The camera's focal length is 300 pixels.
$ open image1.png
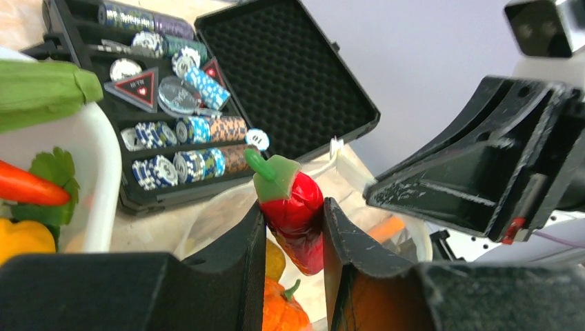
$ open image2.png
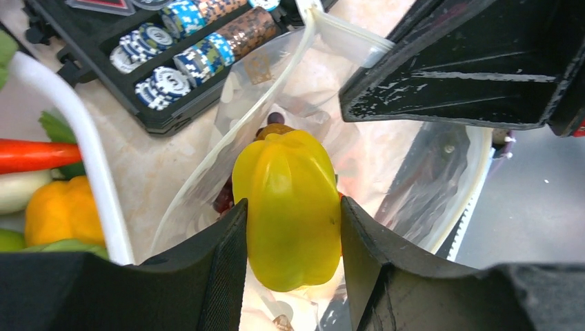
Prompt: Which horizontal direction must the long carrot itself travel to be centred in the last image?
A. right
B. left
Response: A. right

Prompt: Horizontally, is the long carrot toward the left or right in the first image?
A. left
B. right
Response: A. left

